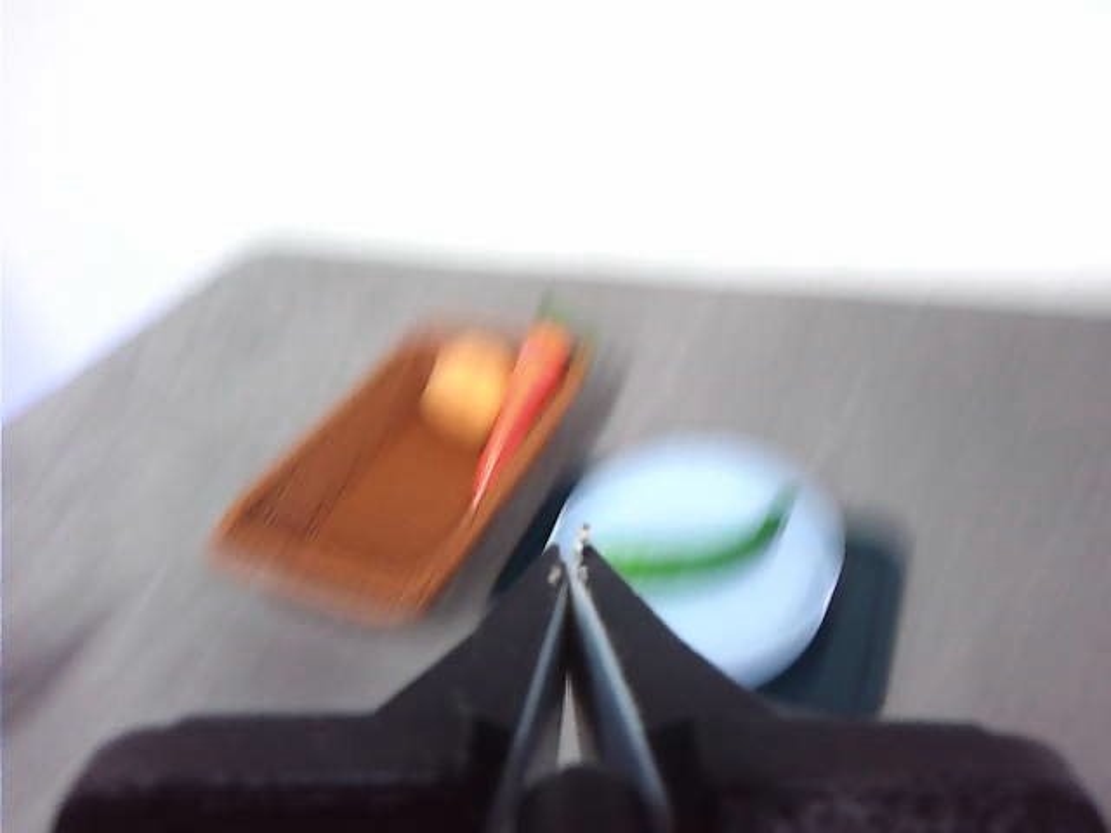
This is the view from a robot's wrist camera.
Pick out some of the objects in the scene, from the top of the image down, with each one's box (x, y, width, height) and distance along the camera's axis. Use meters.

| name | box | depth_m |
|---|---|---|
| orange carrot | [470, 319, 103, 193] | 0.662 |
| brown tray | [214, 328, 374, 295] | 0.630 |
| yellow-orange fruit | [420, 330, 94, 118] | 0.669 |
| light blue plate | [552, 434, 292, 253] | 0.516 |
| dark square mat | [493, 481, 413, 236] | 0.480 |
| green chili pepper | [599, 489, 196, 92] | 0.553 |

